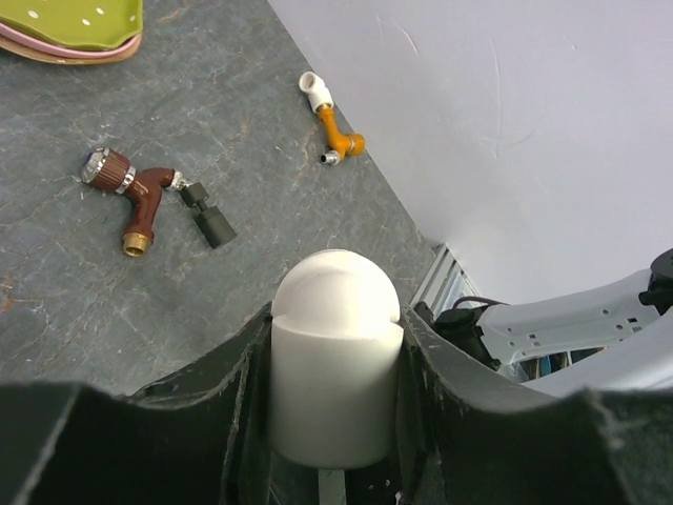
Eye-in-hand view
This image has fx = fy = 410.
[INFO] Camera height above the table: 37.3 cm
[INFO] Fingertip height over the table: 27.4 cm
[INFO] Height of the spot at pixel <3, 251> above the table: 0.0 cm
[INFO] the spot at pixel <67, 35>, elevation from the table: 3.7 cm
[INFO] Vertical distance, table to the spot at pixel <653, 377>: 31.8 cm
